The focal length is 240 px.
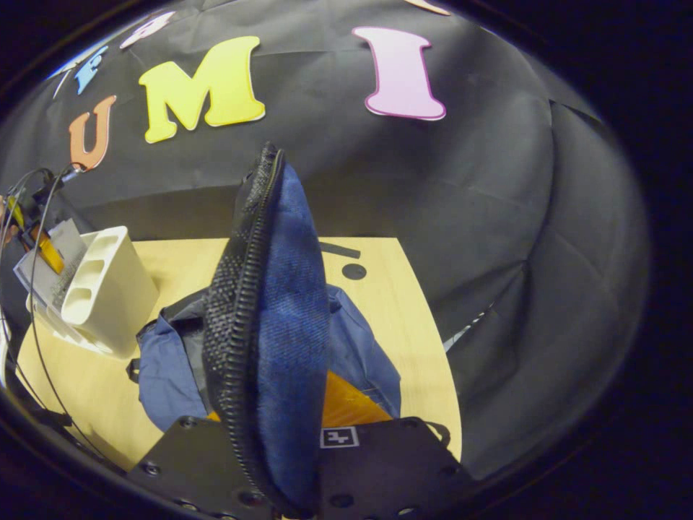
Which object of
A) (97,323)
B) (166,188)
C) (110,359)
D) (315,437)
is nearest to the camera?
(315,437)

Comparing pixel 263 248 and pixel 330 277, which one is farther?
pixel 330 277

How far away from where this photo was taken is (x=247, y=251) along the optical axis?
64mm

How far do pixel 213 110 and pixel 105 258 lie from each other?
456 mm

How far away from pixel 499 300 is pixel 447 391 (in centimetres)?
54.6

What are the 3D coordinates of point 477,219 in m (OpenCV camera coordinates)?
(0.381, -0.136, 0.604)

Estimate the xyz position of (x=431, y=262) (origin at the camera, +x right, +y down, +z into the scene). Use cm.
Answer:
(26.2, 0.3, 70.1)

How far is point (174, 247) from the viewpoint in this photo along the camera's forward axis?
1.936 feet

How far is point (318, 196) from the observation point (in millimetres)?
570

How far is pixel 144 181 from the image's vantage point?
477 mm

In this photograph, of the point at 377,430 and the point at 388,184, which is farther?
the point at 388,184

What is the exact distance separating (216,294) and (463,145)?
0.64m

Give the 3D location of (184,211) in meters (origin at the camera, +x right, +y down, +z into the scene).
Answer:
(-0.451, -0.175, 0.557)

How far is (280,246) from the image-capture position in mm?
72

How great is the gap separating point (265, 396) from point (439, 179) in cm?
62.2

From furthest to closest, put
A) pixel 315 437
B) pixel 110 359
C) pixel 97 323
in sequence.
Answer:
1. pixel 110 359
2. pixel 97 323
3. pixel 315 437

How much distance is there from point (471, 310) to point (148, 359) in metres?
0.98

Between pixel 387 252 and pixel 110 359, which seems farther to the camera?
pixel 387 252

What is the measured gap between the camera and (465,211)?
23.38 inches

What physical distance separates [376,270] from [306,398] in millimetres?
507

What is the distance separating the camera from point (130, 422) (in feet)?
0.56

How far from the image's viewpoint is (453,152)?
1.617 feet

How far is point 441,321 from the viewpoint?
33.79 inches
